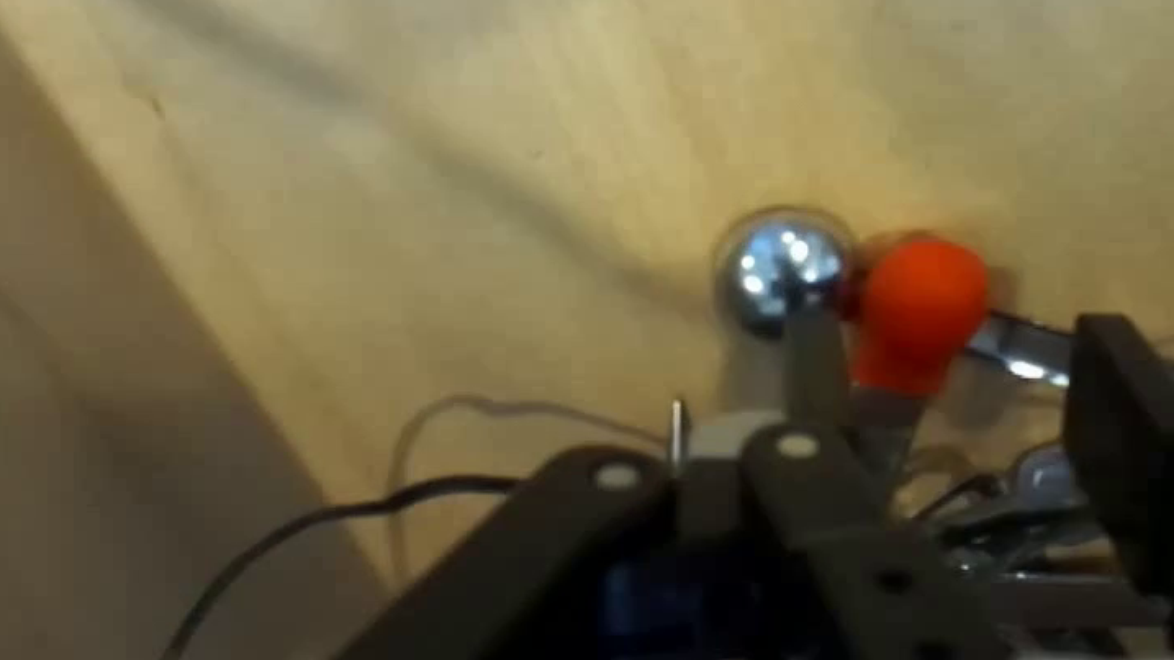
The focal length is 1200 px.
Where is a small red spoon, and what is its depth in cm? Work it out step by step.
Location: (922, 308)
Opposite edges: (892, 391), (942, 239)
Apparent size = sqrt((942 - 892)^2 + (391 - 239)^2) = 160 px
Actual size ≈ 2.5 cm
Distance from the camera = focal length * actual size / apparent size = 1200 * 2.5 / 160 = 18.8 cm
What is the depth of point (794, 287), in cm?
18.2
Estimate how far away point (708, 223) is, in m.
0.18
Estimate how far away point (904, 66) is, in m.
0.17
